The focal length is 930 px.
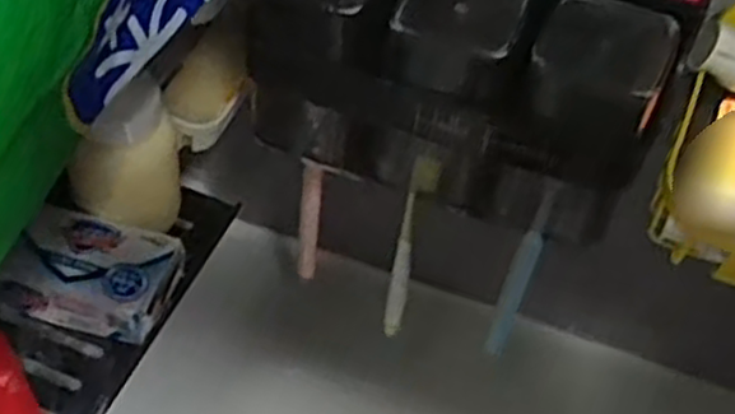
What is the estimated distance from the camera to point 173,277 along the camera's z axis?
20.28 inches

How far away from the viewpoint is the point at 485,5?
482mm

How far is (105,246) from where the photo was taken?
0.512 m

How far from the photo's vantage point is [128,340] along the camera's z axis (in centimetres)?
51.1

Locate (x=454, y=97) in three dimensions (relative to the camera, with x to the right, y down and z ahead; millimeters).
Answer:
(42, -54, 475)

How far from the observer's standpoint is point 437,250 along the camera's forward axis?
0.644 meters

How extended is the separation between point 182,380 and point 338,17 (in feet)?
1.064

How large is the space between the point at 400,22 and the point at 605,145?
0.387 feet

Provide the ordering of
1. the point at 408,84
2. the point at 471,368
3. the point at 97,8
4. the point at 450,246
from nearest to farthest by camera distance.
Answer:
the point at 97,8
the point at 408,84
the point at 450,246
the point at 471,368

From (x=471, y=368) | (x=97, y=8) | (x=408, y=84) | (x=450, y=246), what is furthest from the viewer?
(x=471, y=368)

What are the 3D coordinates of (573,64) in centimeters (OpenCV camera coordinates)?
(9.6, -6.6, 45.6)

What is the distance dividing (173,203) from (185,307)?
15.8 cm

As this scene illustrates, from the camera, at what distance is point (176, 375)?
67.4 cm

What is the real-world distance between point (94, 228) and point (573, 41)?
0.273m

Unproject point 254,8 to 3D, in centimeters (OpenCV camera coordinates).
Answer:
(-5.9, -10.2, 48.7)

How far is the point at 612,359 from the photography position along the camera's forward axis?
0.723 m

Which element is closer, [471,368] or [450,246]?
[450,246]

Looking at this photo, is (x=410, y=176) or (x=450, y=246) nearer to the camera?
(x=410, y=176)

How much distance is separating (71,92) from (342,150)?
0.879ft

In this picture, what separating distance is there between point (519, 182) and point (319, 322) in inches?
10.53

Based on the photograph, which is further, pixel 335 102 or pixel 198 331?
pixel 198 331

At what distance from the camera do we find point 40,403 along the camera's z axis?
48.4cm

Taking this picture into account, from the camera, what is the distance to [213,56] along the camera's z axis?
0.603m
